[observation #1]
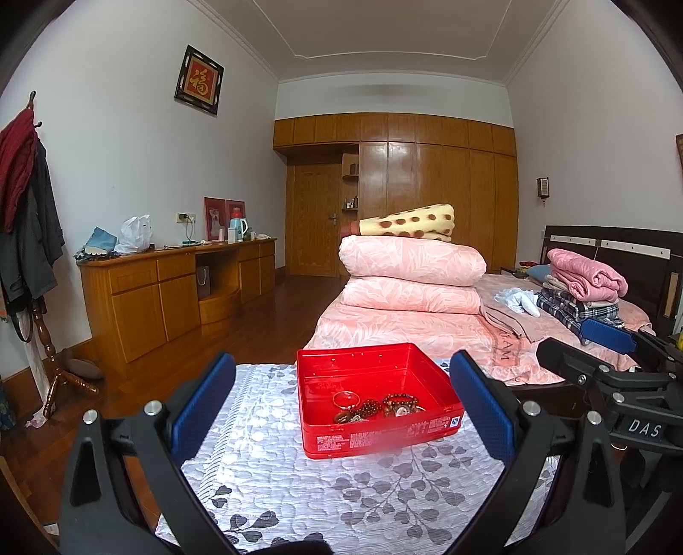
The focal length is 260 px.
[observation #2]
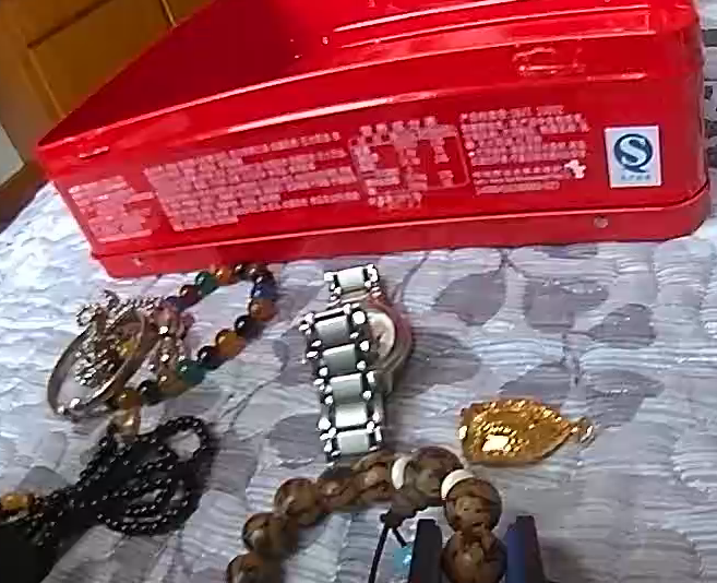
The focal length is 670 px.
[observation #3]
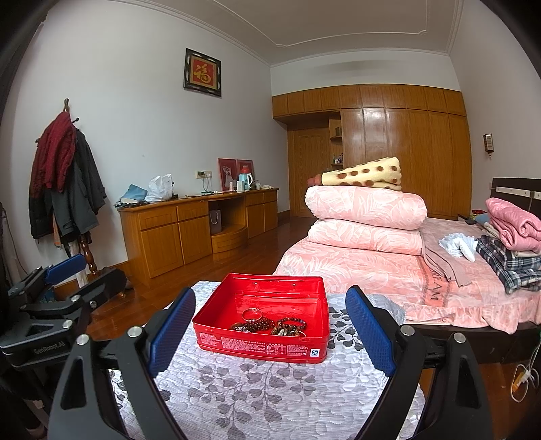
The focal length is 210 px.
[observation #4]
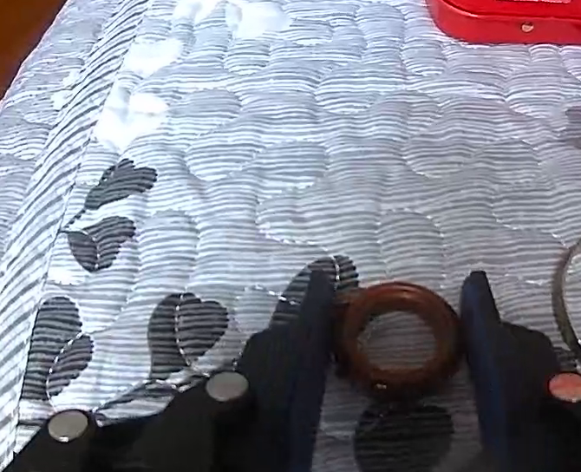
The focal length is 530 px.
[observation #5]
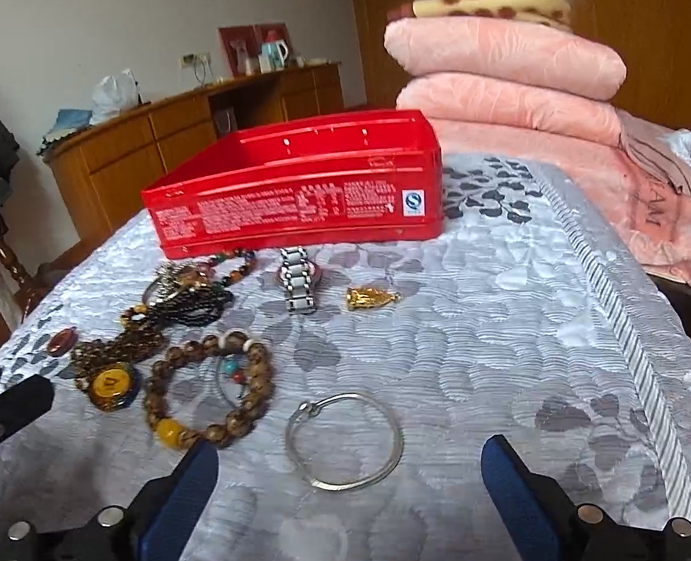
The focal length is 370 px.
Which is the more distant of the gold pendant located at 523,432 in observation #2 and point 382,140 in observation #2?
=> Point 382,140 in observation #2
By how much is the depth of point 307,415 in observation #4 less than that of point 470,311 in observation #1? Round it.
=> 3 feet
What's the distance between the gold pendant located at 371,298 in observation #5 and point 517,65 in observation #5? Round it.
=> Approx. 3 feet
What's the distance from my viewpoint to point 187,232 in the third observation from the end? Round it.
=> Approx. 6 feet
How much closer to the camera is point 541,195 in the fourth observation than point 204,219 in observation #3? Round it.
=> 6 feet
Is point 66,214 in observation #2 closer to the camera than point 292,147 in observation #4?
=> No
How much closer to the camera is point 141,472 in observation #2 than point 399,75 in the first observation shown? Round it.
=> 9 feet
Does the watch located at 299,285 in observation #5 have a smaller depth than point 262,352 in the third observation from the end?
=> Yes
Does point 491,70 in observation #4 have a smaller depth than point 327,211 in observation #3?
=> Yes
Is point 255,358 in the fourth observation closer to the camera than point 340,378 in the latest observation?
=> Yes
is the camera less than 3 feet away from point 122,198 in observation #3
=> No
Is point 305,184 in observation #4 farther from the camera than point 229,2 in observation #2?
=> No
